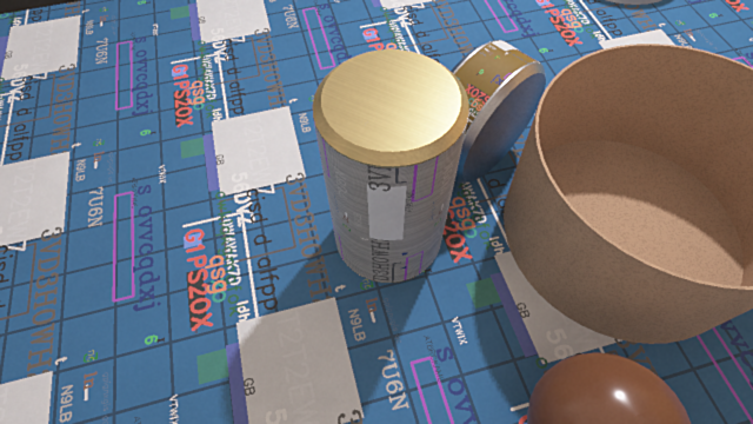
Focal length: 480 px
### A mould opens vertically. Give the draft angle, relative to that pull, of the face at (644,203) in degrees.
90

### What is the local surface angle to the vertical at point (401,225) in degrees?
0

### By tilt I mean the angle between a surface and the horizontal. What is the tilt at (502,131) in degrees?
90

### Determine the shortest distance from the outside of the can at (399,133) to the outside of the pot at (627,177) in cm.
4

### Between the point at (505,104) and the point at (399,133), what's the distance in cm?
10

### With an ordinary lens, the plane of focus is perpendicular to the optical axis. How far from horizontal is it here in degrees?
31

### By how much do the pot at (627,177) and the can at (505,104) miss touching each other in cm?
1

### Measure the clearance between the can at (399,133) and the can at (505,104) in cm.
1

